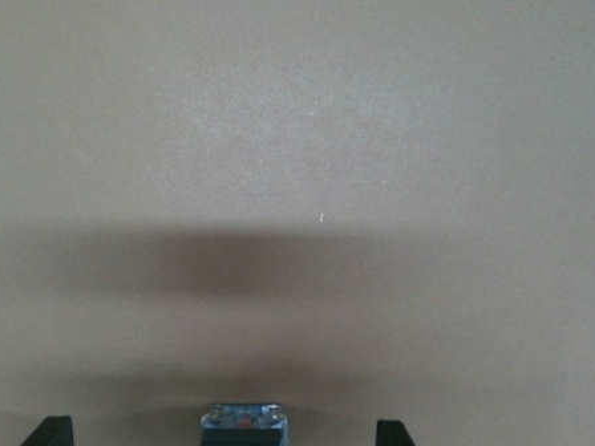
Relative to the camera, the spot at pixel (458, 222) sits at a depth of 0.232 m.
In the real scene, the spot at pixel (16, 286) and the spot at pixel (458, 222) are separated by 0.200 m, point to point.
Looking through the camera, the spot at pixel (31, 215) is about 0.221 m away.
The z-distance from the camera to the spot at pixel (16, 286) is 0.222 m.
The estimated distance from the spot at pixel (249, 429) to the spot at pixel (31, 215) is 0.133 m.
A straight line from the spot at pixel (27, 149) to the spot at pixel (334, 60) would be 0.139 m long.
